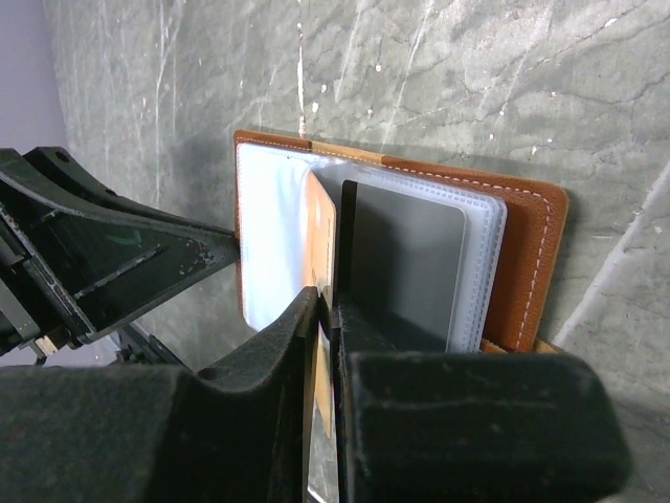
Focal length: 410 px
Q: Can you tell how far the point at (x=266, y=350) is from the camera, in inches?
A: 3.6 in
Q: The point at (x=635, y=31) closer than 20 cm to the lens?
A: yes
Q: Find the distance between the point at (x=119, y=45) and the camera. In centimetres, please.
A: 32.2 cm
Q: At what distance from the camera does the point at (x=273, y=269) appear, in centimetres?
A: 18.4 cm
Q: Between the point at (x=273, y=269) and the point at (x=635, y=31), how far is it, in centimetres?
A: 14.6 cm
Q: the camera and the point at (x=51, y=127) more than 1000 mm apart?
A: no
